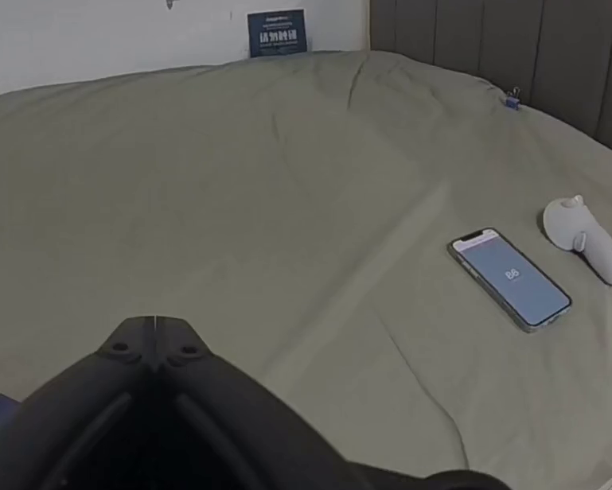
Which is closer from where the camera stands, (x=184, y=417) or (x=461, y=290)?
(x=184, y=417)

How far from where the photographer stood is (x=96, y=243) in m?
0.465

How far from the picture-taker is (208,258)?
467mm

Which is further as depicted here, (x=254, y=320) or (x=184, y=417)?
(x=254, y=320)

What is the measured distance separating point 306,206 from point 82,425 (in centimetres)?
49.3

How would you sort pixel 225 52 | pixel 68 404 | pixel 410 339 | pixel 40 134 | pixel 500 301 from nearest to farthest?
pixel 68 404, pixel 410 339, pixel 500 301, pixel 40 134, pixel 225 52

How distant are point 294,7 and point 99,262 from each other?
1039mm

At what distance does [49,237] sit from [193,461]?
47.0 cm

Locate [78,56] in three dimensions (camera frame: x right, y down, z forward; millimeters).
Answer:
(-589, -489, 1005)

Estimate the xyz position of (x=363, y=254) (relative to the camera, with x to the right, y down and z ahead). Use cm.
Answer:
(6.1, 1.1, 48.9)

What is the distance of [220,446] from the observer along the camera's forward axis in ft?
0.238

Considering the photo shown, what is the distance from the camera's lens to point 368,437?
324 mm

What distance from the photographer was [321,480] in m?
0.064

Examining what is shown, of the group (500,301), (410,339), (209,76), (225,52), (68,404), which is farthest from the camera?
(225,52)

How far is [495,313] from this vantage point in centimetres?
43.1

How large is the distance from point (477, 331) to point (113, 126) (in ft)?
2.168

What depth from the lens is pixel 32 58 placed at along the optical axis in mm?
952

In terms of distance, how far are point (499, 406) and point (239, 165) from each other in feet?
1.479

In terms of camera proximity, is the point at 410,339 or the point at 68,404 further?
the point at 410,339

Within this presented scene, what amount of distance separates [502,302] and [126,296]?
0.365 m

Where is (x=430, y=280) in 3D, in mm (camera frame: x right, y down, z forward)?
(128, 40, 466)

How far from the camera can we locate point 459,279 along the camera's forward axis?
18.43 inches

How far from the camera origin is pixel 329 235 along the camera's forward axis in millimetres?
511
